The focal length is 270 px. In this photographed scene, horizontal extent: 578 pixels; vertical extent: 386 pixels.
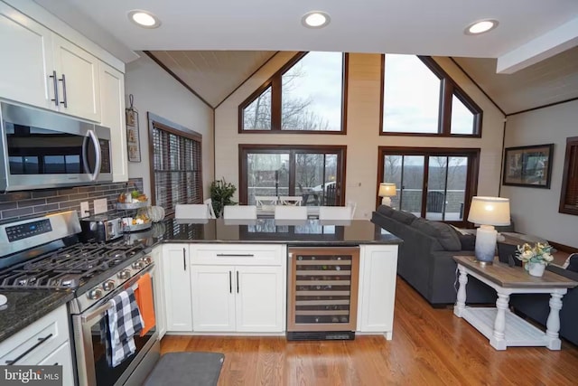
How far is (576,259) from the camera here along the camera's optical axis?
2.36 m

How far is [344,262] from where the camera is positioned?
2.32 m

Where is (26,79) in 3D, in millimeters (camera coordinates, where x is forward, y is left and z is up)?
(1366, 1337, 580)

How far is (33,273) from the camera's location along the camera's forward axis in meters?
1.39

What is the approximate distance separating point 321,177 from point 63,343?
578 centimetres

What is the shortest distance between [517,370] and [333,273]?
1.58 meters

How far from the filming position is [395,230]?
3834 millimetres

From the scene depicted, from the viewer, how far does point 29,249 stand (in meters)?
1.58

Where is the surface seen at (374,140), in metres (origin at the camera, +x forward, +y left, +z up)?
(6.53, -2.08, 1.28)

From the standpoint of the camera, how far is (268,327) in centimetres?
237

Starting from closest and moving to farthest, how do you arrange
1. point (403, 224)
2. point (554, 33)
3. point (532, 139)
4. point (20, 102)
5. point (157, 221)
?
1. point (20, 102)
2. point (554, 33)
3. point (157, 221)
4. point (403, 224)
5. point (532, 139)

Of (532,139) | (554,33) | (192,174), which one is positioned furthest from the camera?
(532,139)

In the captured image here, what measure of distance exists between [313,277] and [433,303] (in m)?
1.62

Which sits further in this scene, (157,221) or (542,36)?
(157,221)

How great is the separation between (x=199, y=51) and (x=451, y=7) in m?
2.95

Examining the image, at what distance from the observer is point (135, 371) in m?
1.74

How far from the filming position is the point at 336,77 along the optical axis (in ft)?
21.2

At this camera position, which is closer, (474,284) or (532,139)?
(474,284)

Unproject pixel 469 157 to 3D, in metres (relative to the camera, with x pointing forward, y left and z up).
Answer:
(6.78, -4.56, 0.89)

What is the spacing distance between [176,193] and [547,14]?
167 inches

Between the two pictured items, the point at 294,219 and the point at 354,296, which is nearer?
the point at 354,296

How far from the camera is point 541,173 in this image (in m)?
5.67

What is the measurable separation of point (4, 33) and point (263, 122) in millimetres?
5277
